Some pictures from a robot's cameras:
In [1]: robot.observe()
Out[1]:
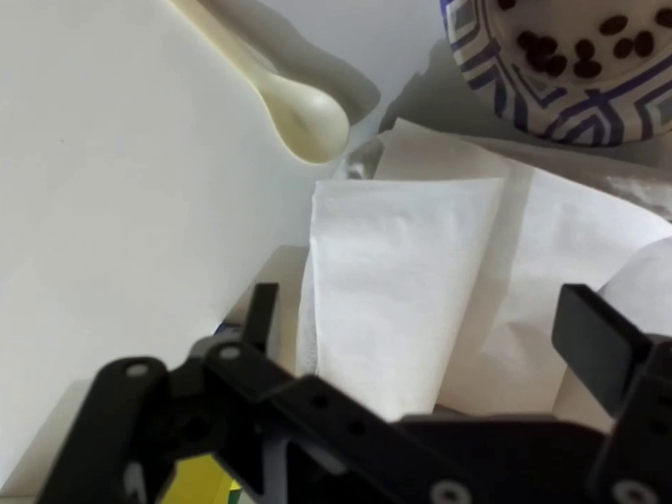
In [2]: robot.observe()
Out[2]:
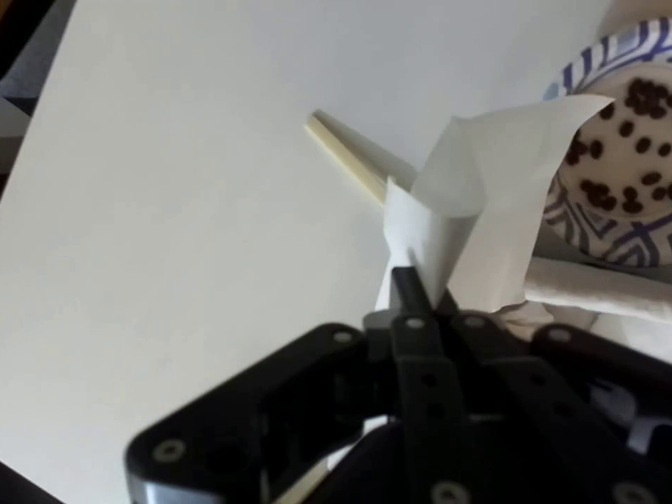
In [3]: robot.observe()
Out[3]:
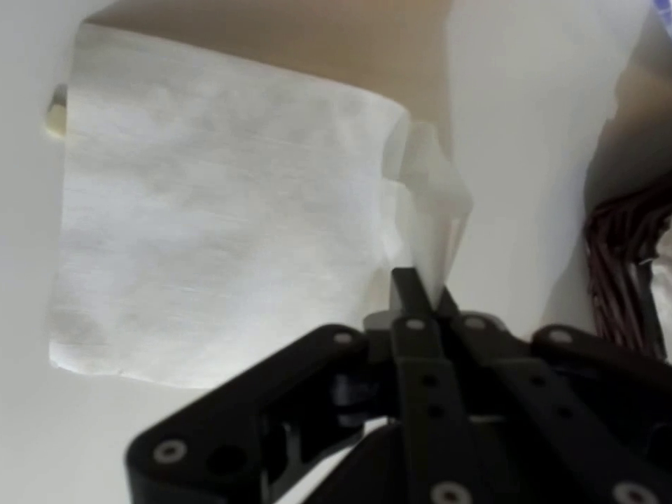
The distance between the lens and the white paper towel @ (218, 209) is 18.6 centimeters.
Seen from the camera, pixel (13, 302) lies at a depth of 18.1 centimeters.
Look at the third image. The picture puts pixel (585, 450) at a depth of 7.8 centimeters.
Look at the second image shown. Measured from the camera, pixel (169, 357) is 45.6 centimeters away.
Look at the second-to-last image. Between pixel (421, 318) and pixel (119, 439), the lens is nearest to pixel (421, 318).
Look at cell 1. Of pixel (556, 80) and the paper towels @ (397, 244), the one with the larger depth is pixel (556, 80).
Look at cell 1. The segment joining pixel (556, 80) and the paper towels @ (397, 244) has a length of 14.3 centimeters.
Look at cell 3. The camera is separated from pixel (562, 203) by 22.6 centimeters.
